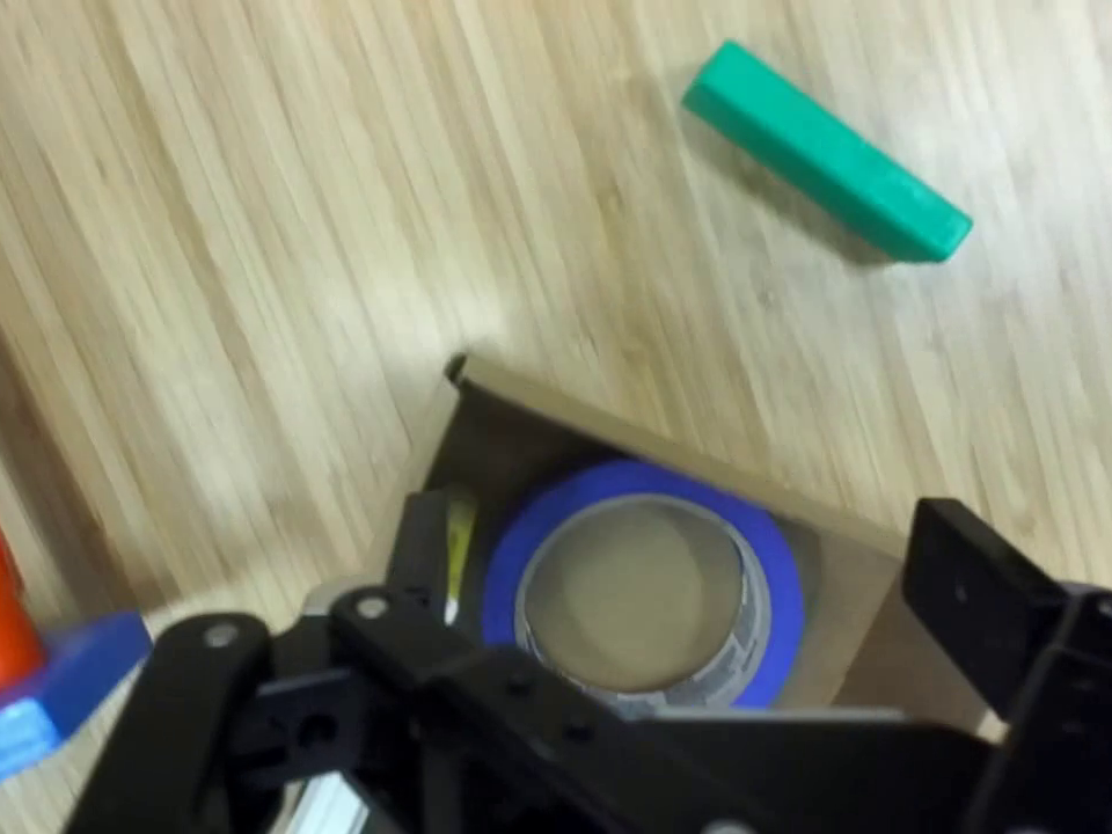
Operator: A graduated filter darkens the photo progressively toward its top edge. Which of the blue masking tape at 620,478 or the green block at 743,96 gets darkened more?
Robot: The green block.
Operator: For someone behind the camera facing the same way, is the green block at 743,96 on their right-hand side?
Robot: Yes.
